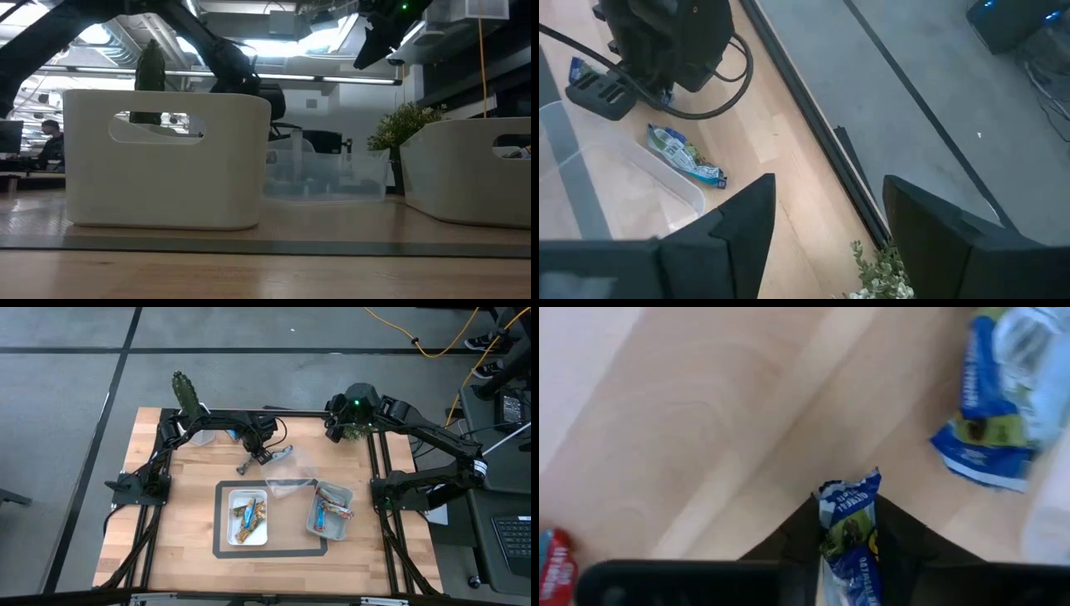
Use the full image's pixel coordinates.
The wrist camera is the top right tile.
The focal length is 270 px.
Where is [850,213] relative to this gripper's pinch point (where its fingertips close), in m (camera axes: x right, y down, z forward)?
(0.059, 0.077, 0.300)

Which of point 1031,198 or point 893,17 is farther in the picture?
point 893,17

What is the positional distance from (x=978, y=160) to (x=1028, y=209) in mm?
419

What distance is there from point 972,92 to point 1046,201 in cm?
84.7

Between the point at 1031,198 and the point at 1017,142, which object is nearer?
the point at 1031,198

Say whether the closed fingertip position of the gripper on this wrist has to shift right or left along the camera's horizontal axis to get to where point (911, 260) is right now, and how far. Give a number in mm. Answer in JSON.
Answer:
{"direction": "right", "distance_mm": 23}

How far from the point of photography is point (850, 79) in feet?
5.438

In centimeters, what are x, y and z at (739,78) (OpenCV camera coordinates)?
(-10.5, -11.5, 44.0)

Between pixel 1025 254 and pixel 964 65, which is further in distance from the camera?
pixel 964 65

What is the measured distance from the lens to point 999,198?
162.1 cm

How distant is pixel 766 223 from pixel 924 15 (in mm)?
2525

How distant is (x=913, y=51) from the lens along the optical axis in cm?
192.8

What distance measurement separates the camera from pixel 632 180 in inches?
13.56

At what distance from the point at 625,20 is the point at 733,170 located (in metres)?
0.211

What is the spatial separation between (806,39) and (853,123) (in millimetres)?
612

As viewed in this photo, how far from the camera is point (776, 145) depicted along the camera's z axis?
41.9cm

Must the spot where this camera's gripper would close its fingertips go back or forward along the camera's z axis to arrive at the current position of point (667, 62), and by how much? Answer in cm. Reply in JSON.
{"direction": "forward", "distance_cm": 18.7}

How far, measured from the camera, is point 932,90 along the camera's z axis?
5.947 ft

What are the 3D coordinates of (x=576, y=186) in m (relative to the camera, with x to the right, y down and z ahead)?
(-0.275, 0.045, 0.325)

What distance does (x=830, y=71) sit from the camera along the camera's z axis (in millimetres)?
1639

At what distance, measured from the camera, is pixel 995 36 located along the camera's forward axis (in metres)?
2.145

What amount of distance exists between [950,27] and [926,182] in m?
1.448

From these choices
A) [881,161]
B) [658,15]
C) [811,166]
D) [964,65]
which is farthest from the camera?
[964,65]

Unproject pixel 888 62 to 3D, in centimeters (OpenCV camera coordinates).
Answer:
(56.4, -58.3, 181.5)

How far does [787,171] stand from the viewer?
1.338ft

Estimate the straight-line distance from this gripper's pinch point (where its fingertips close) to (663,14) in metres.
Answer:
0.199

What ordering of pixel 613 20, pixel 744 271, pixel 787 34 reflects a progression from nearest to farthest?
pixel 744 271 < pixel 613 20 < pixel 787 34
